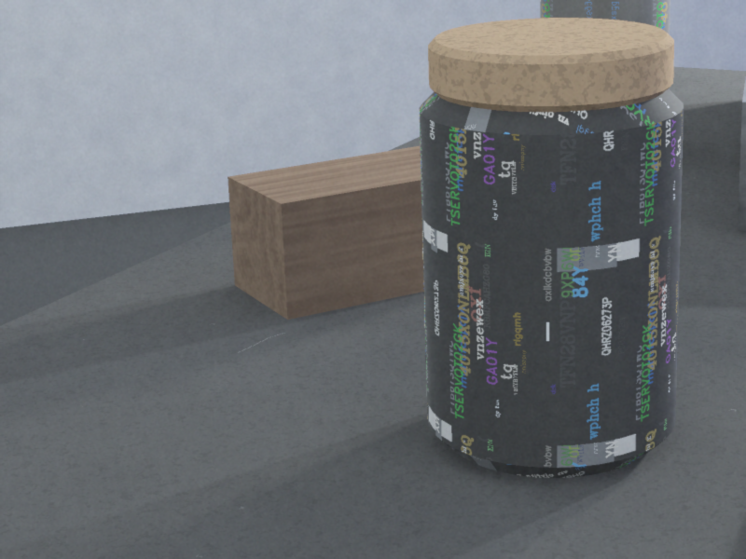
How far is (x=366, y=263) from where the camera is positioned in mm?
589

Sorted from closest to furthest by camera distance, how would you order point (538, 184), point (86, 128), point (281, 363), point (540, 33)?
point (538, 184) → point (540, 33) → point (281, 363) → point (86, 128)

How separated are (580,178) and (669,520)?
9.4cm

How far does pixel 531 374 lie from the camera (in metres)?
0.426

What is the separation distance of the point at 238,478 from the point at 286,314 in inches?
5.41

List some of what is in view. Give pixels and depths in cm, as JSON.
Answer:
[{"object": "jar", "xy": [551, 242], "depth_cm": 41.4}]

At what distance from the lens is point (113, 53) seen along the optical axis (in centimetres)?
408.6

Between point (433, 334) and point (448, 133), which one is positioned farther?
point (433, 334)

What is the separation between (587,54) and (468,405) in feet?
0.345

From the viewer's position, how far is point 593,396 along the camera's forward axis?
42.8cm

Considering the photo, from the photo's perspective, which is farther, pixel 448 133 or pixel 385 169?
pixel 385 169

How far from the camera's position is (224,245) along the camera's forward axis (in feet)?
2.213

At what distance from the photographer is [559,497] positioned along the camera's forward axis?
0.429 m

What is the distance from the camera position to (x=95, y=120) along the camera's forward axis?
4122 millimetres

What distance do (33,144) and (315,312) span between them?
363.2cm

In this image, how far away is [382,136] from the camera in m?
4.383

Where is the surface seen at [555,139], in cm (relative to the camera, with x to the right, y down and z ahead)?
(4.8, -3.7, 40.5)

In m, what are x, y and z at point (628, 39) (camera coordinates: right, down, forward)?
(0.070, -0.065, 0.422)
